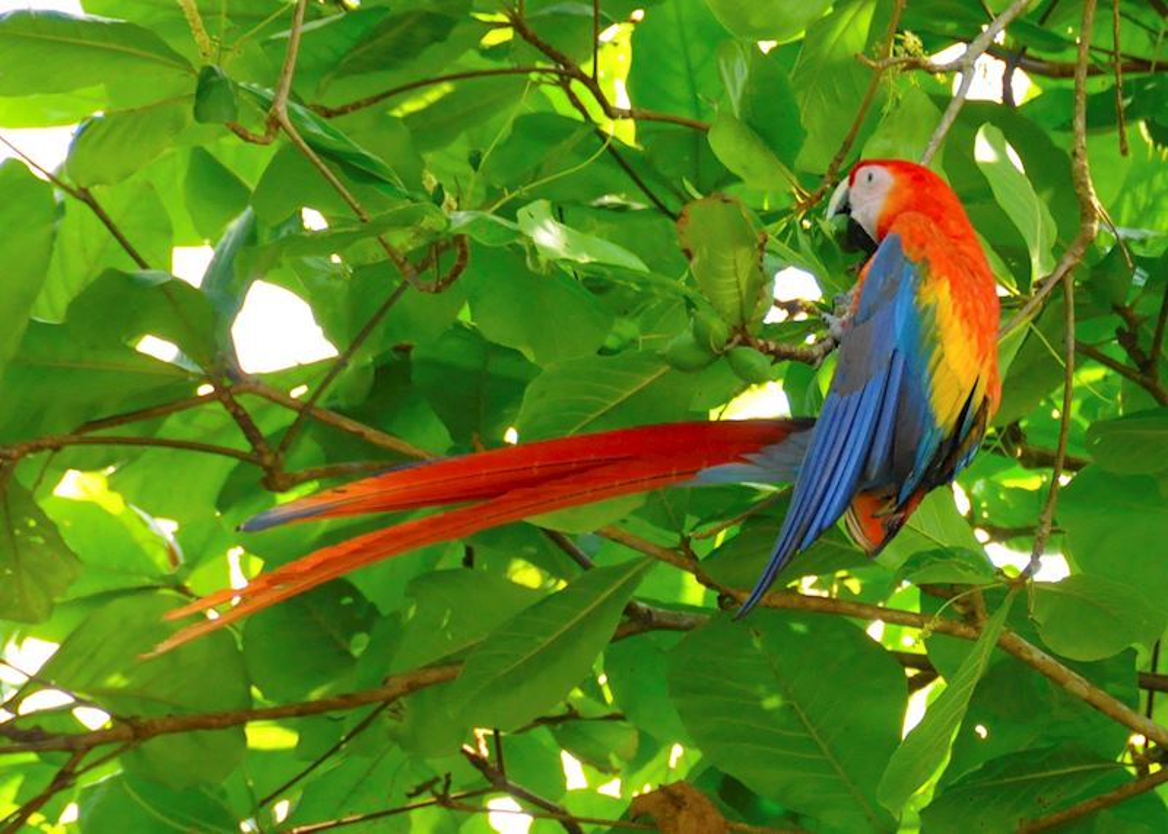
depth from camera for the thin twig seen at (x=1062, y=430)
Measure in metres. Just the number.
1.61

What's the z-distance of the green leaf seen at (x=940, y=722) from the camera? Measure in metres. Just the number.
1.55

